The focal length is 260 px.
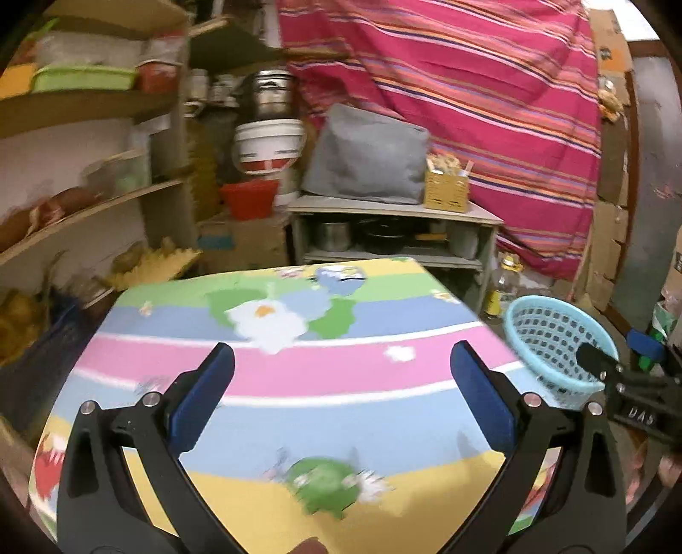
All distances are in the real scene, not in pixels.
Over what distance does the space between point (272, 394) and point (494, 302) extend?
1.173 metres

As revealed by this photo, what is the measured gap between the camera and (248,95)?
85.9 cm

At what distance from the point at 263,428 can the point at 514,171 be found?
1408 mm

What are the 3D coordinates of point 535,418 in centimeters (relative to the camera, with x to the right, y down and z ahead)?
(5.7, 4.3, 5.2)

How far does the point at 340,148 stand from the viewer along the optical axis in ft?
2.979

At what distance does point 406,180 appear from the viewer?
0.891 meters

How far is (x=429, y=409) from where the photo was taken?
0.842ft

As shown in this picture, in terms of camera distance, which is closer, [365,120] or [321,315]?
[321,315]

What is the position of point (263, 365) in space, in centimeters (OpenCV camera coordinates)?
(-10.4, 12.6, 32.8)

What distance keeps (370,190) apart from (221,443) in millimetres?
917

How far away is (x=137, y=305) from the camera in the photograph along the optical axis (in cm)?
43.8

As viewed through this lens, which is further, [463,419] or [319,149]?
[319,149]

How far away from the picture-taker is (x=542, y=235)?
3.801 feet

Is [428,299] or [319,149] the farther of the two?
[319,149]

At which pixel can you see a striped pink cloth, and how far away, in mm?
(469, 107), 955 mm

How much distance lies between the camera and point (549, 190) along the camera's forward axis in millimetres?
1043

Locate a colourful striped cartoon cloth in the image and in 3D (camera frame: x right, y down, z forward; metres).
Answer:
[277, 371], at (-0.082, 0.131, 0.320)

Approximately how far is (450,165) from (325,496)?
99.0cm

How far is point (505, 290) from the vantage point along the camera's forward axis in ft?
3.627
